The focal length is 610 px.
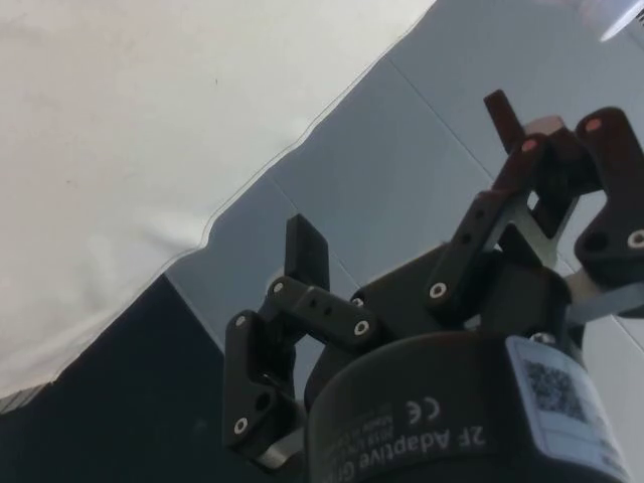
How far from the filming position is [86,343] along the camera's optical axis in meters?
0.975

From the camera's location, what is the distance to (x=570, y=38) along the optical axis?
1.255m

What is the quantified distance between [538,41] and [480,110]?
17.4cm

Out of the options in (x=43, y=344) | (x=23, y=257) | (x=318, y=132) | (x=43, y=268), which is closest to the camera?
(x=23, y=257)

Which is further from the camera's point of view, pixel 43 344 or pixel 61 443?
pixel 61 443

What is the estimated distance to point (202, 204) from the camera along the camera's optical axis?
806 millimetres

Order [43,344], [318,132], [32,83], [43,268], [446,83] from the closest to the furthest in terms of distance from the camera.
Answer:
[32,83], [43,268], [43,344], [446,83], [318,132]

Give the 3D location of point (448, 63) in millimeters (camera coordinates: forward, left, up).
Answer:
(1348, -272, 413)

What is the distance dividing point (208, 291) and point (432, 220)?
617mm

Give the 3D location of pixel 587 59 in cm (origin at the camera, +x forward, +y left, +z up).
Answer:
(124.6, -53.1, 38.9)

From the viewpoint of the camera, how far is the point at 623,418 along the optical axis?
127.2 cm

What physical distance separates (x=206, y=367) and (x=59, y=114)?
1115 millimetres

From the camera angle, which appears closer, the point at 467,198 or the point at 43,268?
the point at 43,268

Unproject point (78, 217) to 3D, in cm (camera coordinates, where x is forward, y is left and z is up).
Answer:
(61.9, 24.6, 3.5)

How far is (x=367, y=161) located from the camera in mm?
1430

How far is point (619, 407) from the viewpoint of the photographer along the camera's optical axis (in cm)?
127.4

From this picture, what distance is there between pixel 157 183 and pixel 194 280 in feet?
3.220

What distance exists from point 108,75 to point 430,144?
1003mm

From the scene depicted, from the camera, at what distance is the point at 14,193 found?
1.680ft

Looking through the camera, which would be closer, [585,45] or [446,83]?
[585,45]

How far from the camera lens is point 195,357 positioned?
4.940 feet

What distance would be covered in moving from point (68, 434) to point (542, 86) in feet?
3.797

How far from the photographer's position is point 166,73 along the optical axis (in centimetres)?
51.0
